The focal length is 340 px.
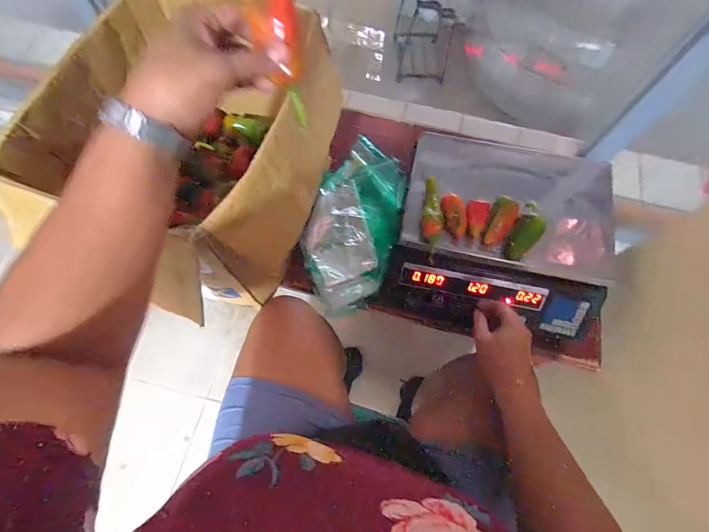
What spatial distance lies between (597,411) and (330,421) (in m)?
0.443

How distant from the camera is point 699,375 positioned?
1.410 feet

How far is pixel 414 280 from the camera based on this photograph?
1.889ft

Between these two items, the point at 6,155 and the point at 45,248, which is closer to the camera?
the point at 45,248

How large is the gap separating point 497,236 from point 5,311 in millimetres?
568

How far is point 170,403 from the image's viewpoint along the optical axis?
0.513m

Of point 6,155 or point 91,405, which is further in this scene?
point 6,155

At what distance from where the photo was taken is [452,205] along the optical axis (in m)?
0.553

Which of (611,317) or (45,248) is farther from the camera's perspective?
(611,317)

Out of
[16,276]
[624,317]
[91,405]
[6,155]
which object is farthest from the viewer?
[624,317]

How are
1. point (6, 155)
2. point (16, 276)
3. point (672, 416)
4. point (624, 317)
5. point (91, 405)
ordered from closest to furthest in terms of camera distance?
point (16, 276)
point (91, 405)
point (6, 155)
point (672, 416)
point (624, 317)

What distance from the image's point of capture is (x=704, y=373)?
42.6cm

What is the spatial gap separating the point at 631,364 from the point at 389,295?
0.388 m

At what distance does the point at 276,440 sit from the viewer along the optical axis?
268 mm

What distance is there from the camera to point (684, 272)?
486 millimetres

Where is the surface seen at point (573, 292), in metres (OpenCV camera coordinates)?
(0.349, 0.042, 0.544)

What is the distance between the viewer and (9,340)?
237 mm

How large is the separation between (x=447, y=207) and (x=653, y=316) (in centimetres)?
34.8

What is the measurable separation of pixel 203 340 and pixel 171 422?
0.123 metres

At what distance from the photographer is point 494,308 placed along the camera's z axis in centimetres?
48.8

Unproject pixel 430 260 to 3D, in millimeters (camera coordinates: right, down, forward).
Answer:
(126, -9, 567)

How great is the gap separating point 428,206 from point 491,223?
0.104 meters

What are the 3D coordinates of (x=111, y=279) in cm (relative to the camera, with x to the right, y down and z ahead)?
(-19.3, 1.1, 27.1)
